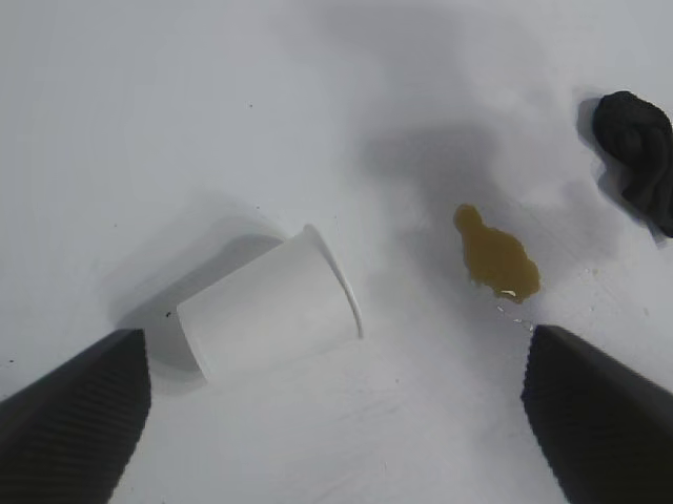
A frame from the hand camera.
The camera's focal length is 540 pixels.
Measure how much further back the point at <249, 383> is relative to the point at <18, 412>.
22.1 centimetres
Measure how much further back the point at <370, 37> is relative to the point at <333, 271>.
11.5 centimetres
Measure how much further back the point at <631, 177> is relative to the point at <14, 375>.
13.8 centimetres
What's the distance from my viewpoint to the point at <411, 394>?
33.7 centimetres
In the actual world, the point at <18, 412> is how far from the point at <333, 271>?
17.4 centimetres
